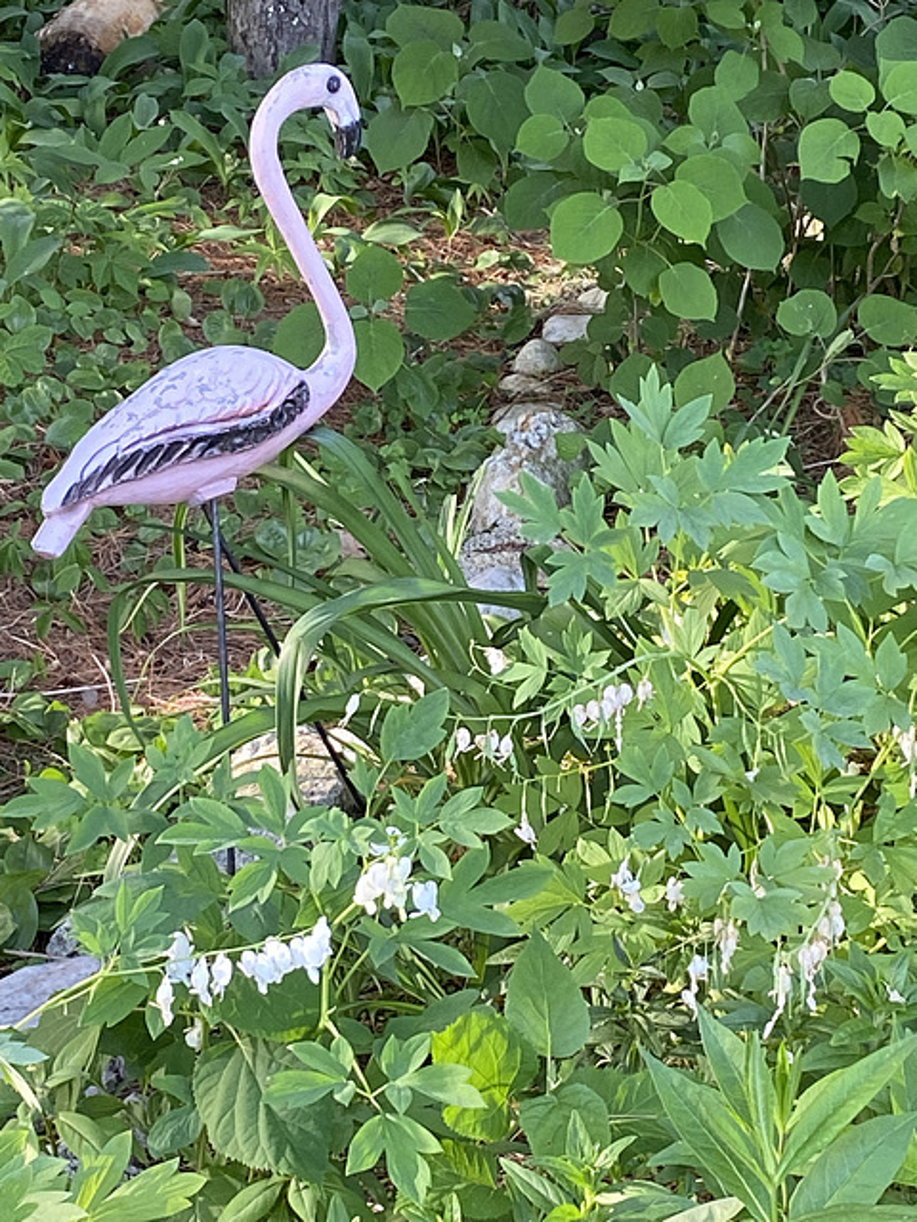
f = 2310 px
Please estimate the real-world length of the green leaf @ (255,1116), taking its longest visible dimension. 0.4 feet.
What's the distance to the gray rock @ (505,476) from the camera position? 11.5 feet.
What is the length of the white flower cluster @ (249,965) at its widest or tallest, whichever is longer? 0.4 feet.
Which is more close to camera, the green leaf @ (255,1116) or the pink flamingo lawn ornament @ (222,384)? The green leaf.
